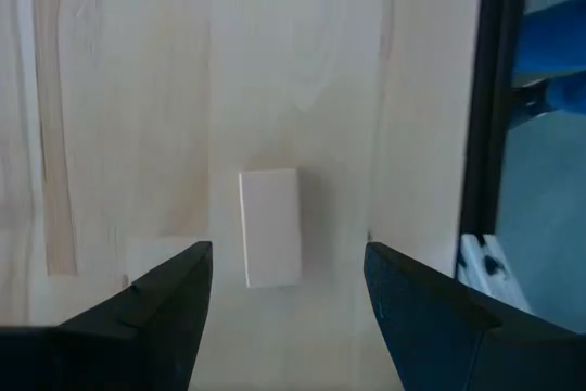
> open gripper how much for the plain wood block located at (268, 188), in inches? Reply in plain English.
Roughly 1.2 inches.
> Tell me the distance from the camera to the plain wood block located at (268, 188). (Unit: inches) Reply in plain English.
I'd say 7.3 inches.
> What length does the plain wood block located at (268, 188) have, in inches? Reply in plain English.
I'd say 2.4 inches.
